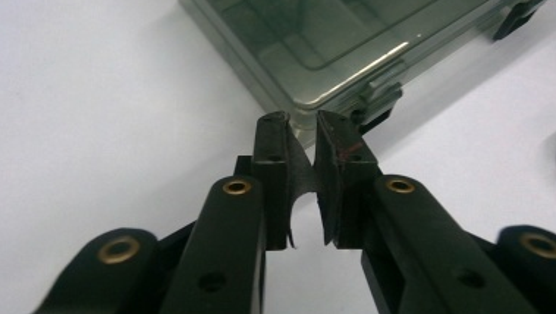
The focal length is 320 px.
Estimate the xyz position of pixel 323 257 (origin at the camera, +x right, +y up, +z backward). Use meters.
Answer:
(0.021, -0.046, -0.144)

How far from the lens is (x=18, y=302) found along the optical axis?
0.438ft

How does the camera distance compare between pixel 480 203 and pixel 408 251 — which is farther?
pixel 480 203

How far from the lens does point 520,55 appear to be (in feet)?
0.624

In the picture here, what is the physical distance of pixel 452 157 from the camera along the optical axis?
16.4 centimetres

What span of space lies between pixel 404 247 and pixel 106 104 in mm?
163

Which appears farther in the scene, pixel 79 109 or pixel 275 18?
pixel 79 109

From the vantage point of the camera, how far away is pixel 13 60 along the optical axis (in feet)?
0.580

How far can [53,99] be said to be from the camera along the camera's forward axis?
16.9 cm

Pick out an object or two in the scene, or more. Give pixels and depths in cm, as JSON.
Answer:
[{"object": "box", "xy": [319, 33], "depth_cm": 13.7}]

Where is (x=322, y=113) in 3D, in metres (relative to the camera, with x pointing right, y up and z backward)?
(0.017, 0.016, -0.121)

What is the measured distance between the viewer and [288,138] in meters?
0.102

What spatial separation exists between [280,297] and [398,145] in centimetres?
9.5

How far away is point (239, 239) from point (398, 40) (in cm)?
11.3

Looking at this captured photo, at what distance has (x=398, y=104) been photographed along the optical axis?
17.4 cm

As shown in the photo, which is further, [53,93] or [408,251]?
[53,93]

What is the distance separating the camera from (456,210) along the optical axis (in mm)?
154
